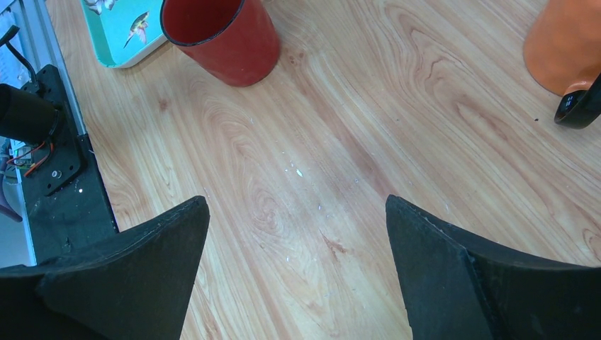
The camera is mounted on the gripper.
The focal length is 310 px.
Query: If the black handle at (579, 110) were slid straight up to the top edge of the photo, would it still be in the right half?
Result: yes
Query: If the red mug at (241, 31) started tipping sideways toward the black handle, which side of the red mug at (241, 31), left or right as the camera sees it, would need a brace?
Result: right
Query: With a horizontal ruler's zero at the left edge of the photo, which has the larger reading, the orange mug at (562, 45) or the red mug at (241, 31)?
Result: the orange mug
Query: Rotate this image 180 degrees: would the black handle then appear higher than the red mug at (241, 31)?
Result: yes
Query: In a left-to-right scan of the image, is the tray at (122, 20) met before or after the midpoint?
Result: before
